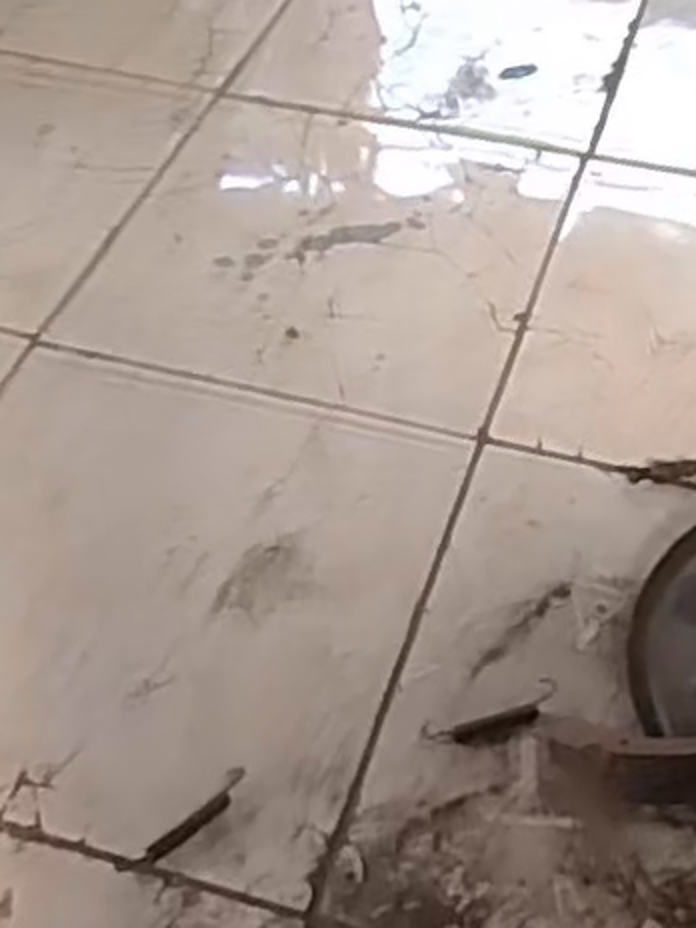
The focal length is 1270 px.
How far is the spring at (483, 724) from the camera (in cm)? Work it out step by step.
Opposite edges: (426, 738), (555, 688)
Real size ≈ 9.5 cm
Size in pixels = √((555 − 426)² + (738 − 688)²) = 138 px
Distance from the camera = focal length × real size / size in pixels = 1270 × 9.5 / 138 = 87.4 cm
